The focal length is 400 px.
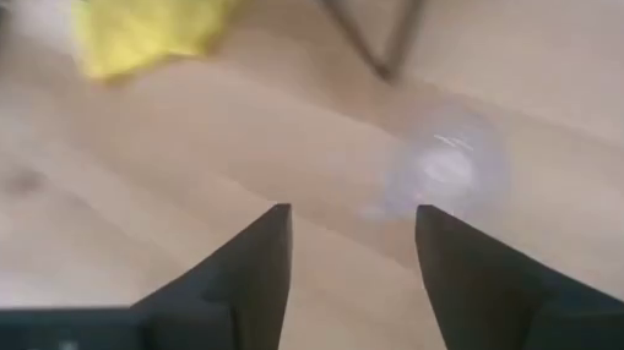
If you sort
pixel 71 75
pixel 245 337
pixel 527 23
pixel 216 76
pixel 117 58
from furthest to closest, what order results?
pixel 71 75, pixel 117 58, pixel 216 76, pixel 527 23, pixel 245 337

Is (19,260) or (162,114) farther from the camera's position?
(19,260)

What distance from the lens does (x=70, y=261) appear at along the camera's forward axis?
44.6 cm

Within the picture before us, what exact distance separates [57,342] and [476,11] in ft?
1.113

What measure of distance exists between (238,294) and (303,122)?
0.300 m

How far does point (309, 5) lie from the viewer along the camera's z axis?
1.192 ft

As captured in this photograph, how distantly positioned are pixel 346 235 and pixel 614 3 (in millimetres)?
258

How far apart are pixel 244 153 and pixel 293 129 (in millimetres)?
53

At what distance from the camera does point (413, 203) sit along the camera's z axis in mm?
311

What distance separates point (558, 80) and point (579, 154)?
0.183 ft

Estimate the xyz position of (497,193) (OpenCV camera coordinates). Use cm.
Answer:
(13.5, 1.4, 28.8)

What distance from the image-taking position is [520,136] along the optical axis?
285 millimetres

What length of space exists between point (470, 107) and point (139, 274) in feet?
1.136

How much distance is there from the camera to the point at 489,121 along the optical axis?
0.294m

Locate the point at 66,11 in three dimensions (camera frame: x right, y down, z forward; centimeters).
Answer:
(-30.2, -20.2, 49.5)

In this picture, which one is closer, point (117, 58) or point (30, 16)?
point (117, 58)

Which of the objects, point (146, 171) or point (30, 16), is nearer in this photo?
point (146, 171)

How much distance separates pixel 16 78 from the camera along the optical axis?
1.701 feet

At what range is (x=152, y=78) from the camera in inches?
16.87

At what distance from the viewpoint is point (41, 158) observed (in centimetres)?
48.4

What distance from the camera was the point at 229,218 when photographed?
374mm

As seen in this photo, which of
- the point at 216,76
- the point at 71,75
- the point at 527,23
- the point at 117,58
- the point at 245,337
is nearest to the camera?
the point at 245,337

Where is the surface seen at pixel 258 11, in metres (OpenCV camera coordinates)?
(-0.052, -0.159, 0.384)
